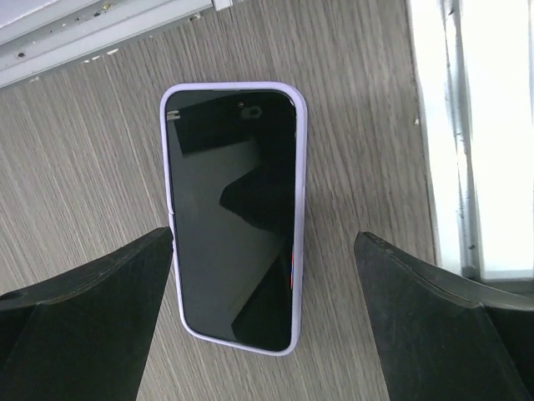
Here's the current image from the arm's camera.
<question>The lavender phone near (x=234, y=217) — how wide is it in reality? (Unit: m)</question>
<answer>Looks like 0.078 meters.</answer>
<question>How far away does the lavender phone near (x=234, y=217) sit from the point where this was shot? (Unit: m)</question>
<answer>About 0.178 meters from the camera.</answer>
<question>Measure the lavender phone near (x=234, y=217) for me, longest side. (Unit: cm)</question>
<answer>It's about 15.3 centimeters long.</answer>
